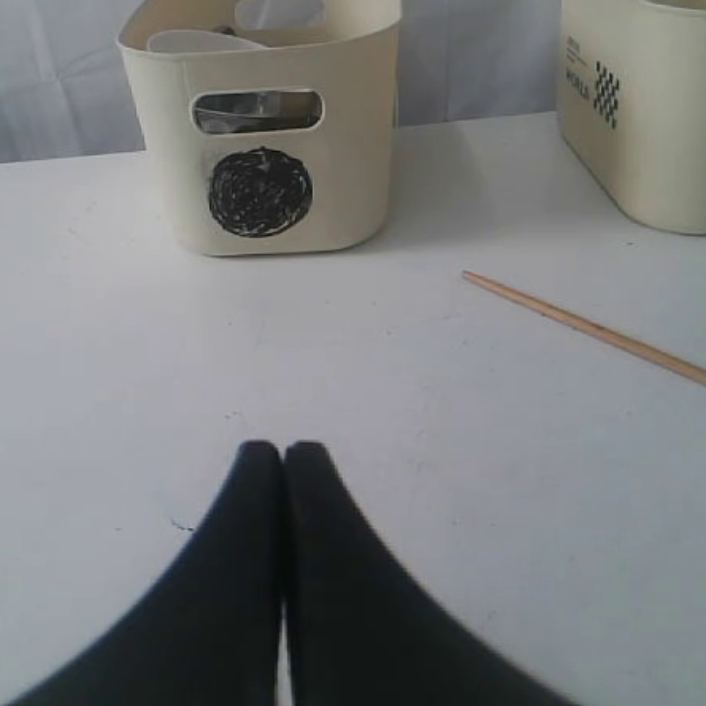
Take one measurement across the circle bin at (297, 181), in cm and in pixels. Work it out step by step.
Real span ≈ 15.7 cm
Edge pixels: (138, 114), (393, 102)
Span in pixels = sqrt((393 - 138)^2 + (114 - 102)^2) = 255 px
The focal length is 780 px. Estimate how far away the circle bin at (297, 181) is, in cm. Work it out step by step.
Depth = focal length * real span / span in pixels = 780 * 15.7 / 255 = 48.0 cm
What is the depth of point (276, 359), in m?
0.432
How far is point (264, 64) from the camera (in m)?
0.440
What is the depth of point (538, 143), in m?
0.652
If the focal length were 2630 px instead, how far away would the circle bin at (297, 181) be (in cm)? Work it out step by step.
Depth = focal length * real span / span in pixels = 2630 * 15.7 / 255 = 161.9 cm
